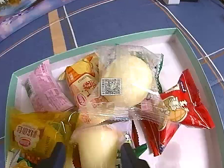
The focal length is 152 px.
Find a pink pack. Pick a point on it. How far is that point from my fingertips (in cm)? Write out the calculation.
Where the fingertips would meet: at (92, 147), depth ≈ 12.9 cm
Pink pack: at (45, 90), depth ≈ 19.7 cm
Forward = object depth - fingertip depth = 19.7 - 12.9 = 6.8 cm
Right of the fingertips ≈ -6.2 cm
Down from the fingertips ≈ -5.7 cm
Straight-line distance = sqrt(forward^2 + right^2 + down^2) = sqrt(6.8^2 + (-6.2)^2 + (-5.7)^2) = 10.8 cm
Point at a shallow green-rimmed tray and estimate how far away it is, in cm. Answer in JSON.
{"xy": [188, 50], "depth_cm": 17.5}
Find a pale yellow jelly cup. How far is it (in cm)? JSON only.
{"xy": [97, 154], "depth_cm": 10.3}
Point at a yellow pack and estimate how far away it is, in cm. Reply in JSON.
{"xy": [37, 132], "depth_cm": 16.3}
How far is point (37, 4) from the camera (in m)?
0.31
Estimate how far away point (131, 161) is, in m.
0.09
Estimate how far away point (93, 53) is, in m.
0.23
